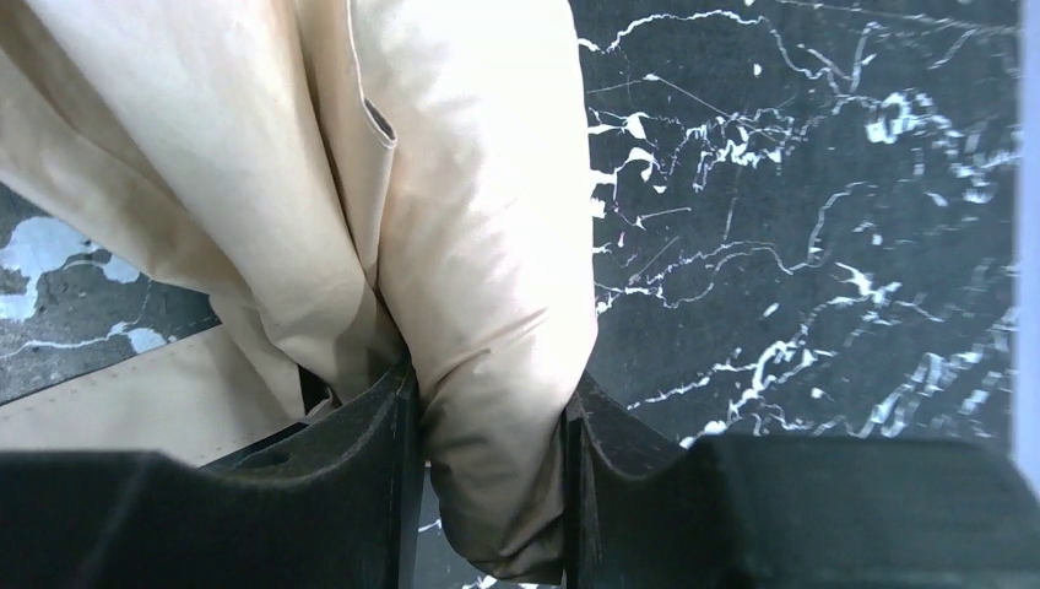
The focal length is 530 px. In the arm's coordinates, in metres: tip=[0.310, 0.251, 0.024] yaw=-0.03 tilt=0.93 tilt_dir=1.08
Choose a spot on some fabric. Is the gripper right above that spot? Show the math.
Fabric: at (315, 153)
Spot straight below the gripper: (469, 355)
Offset right in the image ≈ -0.050 m
Offset up in the image ≈ 0.049 m
Image right, in the arm's axes = (cos(yaw), sin(yaw)) = (cos(-0.03), sin(-0.03)) = (1.000, -0.030)
Image up, in the arm's axes = (-sin(yaw), cos(yaw)) = (0.030, 1.000)
Move = offset right × image right + offset up × image up = -0.050 × (1.000, -0.030) + 0.049 × (0.030, 1.000) = (-0.049, 0.051) m
Goal = tip + move = (0.310, 0.251) + (-0.049, 0.051) = (0.261, 0.302) m
Distance to move = √((-0.049)² + 0.051²) = 0.071 m
Lined up (within 0.02 m)? 0.071 ≥ 0.02, so no
